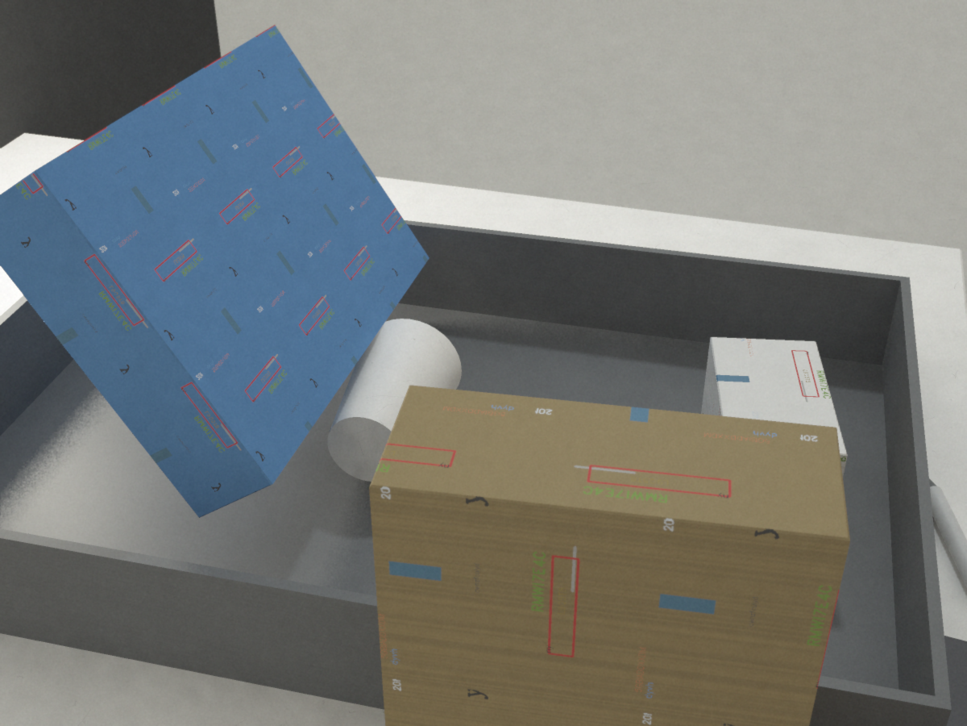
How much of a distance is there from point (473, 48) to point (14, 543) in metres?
3.63

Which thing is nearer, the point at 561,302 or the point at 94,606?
the point at 94,606

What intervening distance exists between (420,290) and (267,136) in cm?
21.7

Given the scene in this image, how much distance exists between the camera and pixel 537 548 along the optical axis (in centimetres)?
42.9

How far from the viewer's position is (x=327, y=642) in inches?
24.16

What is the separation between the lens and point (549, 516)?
1.378 feet

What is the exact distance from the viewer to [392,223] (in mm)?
883

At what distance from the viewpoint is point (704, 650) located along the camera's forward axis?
1.451 ft

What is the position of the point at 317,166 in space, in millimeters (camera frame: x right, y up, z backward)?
(-113, 134, -823)

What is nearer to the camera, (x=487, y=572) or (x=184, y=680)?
(x=487, y=572)

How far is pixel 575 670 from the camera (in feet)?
1.51

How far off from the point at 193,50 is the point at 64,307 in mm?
1043

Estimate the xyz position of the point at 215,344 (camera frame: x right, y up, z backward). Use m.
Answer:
(-0.145, 0.010, -0.655)

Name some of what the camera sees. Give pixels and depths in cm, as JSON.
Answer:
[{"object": "cup", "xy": [386, 389], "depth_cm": 75.8}]

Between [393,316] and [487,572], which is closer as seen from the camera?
[487,572]

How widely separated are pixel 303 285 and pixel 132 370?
14.7 cm

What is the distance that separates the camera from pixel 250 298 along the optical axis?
699 millimetres

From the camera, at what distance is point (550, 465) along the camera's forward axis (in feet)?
1.43
